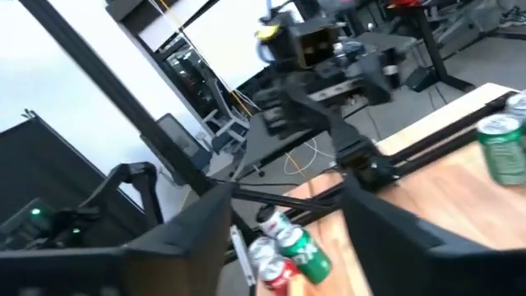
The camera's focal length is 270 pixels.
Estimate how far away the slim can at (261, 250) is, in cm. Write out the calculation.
True span: about 6.6 cm
Opposite edges: (250, 259), (275, 241)
Span in the image = sqrt((275 - 250)^2 + (259 - 241)^2) = 31 px
Depth = focal length * true span / span in the image = 270 * 6.6 / 31 = 57.5 cm
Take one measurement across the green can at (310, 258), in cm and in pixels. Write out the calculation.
True span: about 13.2 cm
Opposite edges: (282, 231), (327, 275)
Span in the image = sqrt((327 - 282)^2 + (275 - 231)^2) = 63 px
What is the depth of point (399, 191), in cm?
62.0
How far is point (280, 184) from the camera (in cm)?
263.0
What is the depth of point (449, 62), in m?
2.60
